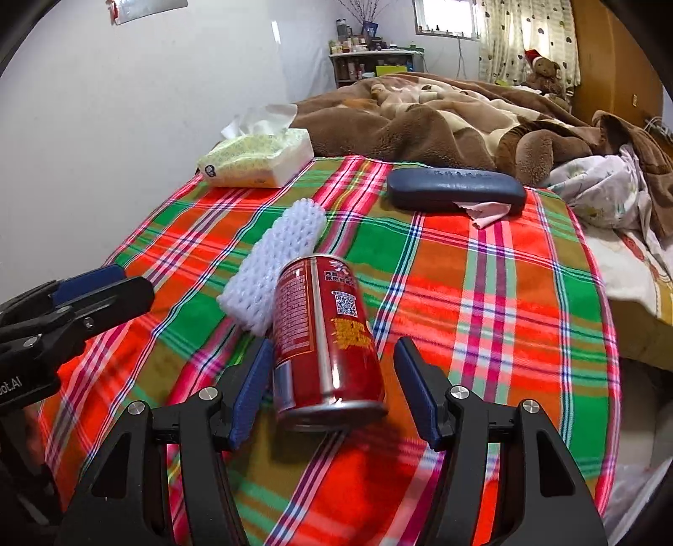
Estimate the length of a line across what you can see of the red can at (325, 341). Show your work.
Real span ≈ 4.5 cm
Edge pixels: (274, 347), (372, 336)
Apparent span = sqrt((372 - 274)^2 + (347 - 336)^2) = 99 px
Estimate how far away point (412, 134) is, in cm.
37.4
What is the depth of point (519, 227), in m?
0.196
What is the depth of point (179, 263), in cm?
23.4
